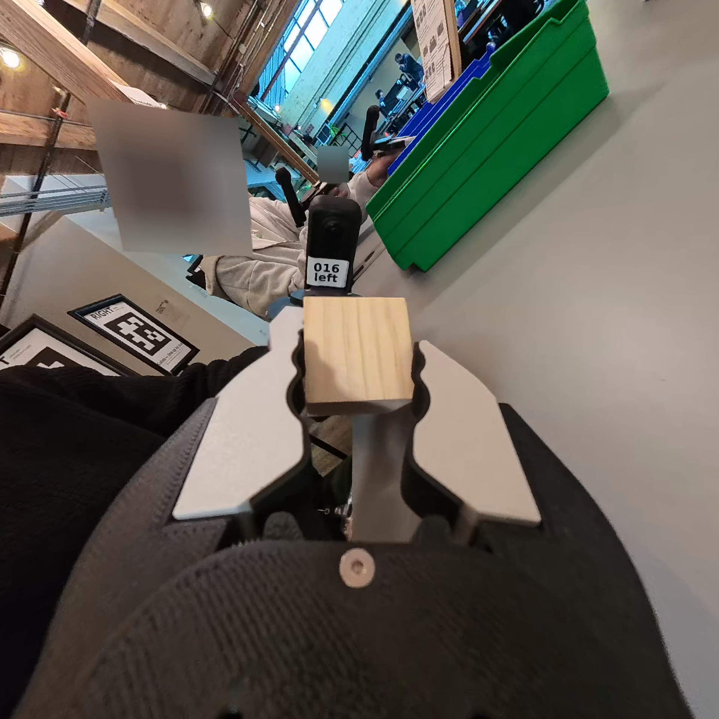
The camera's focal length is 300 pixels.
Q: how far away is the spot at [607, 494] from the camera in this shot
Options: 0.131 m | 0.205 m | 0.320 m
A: 0.131 m
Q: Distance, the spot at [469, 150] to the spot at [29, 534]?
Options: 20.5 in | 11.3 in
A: 20.5 in
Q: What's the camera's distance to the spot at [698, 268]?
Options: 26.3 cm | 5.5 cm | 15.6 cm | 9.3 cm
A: 15.6 cm
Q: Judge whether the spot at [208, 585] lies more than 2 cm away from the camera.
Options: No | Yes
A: Yes
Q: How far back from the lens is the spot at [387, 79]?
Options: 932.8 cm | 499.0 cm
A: 499.0 cm
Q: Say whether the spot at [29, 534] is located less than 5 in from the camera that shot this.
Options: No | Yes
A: No
